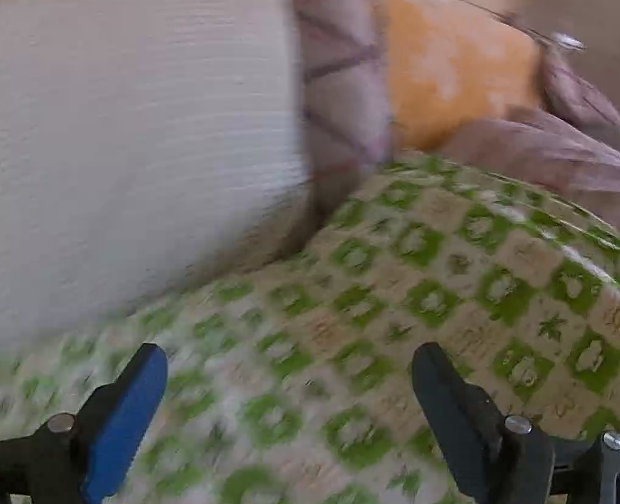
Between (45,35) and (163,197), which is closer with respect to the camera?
(45,35)

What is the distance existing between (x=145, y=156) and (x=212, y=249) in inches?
5.11

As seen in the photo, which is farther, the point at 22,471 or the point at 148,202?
the point at 148,202

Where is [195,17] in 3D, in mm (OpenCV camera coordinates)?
(-105, -221, 288)

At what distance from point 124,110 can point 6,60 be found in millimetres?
124

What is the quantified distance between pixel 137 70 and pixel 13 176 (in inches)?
5.77

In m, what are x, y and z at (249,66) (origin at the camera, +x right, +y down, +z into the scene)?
(-0.060, -0.189, 0.343)

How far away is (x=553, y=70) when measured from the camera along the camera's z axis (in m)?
0.792

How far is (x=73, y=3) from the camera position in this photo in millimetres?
212

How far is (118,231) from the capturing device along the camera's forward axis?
0.326 meters

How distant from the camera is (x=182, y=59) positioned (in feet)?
0.980

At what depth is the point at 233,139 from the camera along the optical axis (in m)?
0.366

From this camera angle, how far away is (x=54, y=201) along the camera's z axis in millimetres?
277

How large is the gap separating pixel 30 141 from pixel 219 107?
0.612ft

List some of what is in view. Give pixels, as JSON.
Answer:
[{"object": "orange pillow", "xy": [455, 63]}, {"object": "patterned pillow", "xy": [341, 82]}]

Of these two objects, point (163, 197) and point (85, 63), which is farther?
point (163, 197)

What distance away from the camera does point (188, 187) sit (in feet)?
1.167

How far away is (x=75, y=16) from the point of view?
0.218 m
